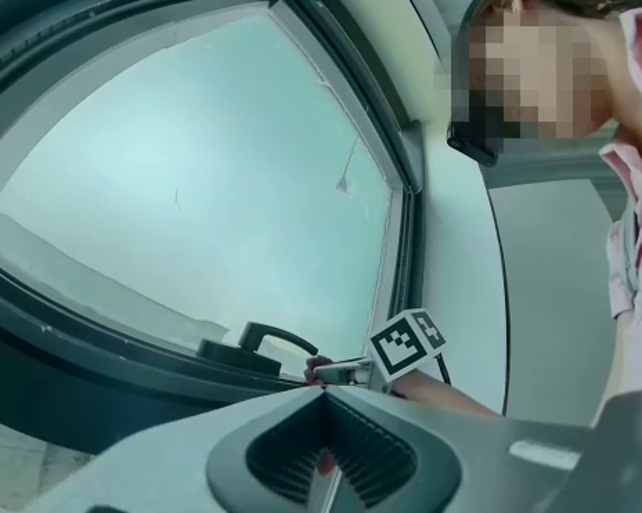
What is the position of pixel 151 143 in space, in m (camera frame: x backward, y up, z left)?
(-0.203, 0.146, 0.204)

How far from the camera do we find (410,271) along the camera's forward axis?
0.626m

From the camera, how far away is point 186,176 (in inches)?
9.34

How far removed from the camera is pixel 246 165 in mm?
313

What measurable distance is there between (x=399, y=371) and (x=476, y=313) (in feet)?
1.533

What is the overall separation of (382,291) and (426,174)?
637 mm

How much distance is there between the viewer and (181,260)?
0.222 meters

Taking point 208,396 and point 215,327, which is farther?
point 215,327

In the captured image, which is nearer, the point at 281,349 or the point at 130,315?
the point at 130,315

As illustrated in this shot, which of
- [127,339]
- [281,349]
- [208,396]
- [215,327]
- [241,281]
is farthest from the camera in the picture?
[281,349]

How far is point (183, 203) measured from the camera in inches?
9.13

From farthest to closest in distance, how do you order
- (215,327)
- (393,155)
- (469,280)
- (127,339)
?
(393,155) → (469,280) → (215,327) → (127,339)

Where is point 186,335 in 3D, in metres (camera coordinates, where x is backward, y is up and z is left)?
(-0.209, -0.089, 0.160)

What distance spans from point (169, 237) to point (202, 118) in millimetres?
186

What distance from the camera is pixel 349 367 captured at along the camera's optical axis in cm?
26.3

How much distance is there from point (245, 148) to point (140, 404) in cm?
35.7

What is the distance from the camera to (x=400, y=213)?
74.1 centimetres

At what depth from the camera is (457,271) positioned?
0.602 meters

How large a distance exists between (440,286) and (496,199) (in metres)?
0.405

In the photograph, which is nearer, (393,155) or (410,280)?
(410,280)

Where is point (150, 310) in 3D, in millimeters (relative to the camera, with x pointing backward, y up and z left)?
(-184, -53, 187)

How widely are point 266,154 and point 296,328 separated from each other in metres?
0.310

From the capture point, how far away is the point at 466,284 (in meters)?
0.565
